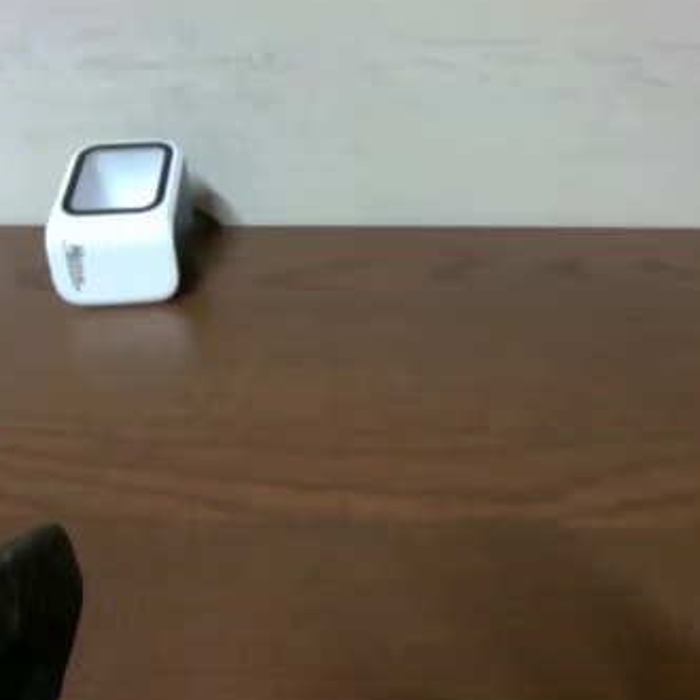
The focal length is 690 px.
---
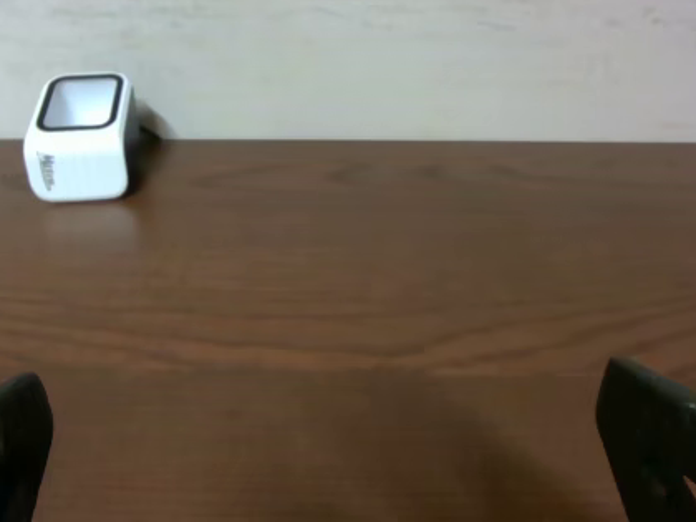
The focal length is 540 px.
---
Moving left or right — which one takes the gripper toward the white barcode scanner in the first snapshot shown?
left
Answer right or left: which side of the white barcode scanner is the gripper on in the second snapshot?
right
